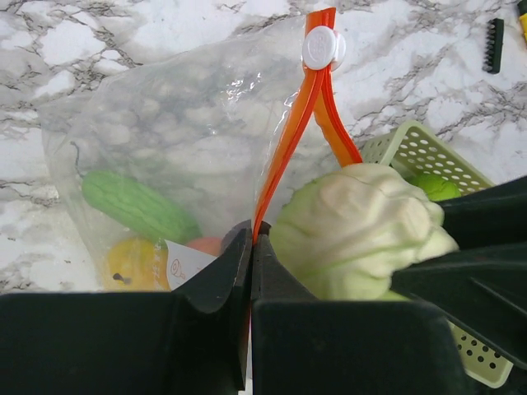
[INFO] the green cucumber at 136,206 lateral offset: Left 121 mm.
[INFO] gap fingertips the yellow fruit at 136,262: 215 mm.
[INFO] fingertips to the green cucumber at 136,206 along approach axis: 119 mm.
